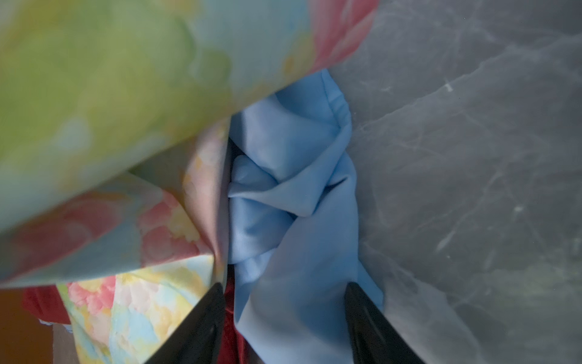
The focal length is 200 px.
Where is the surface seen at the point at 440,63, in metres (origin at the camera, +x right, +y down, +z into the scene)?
(0.076, -0.051, 0.099)

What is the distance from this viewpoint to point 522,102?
0.273 feet

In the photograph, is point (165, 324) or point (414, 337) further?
point (165, 324)

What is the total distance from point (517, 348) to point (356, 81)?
0.131 meters

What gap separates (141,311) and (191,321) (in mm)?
83

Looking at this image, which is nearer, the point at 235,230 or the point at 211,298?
the point at 211,298

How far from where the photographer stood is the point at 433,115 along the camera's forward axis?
9.9 cm

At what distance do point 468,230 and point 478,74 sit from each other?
0.215 feet

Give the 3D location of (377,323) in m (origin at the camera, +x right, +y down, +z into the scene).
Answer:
(0.031, 0.046, 0.068)

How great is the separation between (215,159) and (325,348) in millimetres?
93

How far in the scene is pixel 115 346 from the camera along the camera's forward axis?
131 millimetres

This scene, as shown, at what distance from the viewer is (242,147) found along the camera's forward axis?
0.388 feet

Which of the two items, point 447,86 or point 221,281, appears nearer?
point 447,86

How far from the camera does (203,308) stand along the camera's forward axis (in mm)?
76

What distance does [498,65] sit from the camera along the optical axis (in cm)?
8.8

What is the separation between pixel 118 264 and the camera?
73 mm

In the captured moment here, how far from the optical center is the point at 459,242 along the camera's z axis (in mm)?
91

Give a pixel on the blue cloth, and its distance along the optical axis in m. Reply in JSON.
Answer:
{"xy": [283, 189], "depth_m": 0.079}
